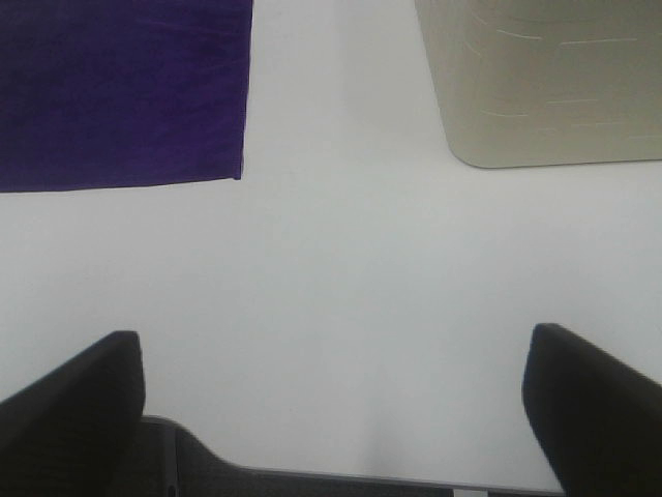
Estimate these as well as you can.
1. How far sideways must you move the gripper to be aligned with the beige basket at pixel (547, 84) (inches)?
5.8 in to the right.
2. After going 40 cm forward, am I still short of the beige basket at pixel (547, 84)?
No.
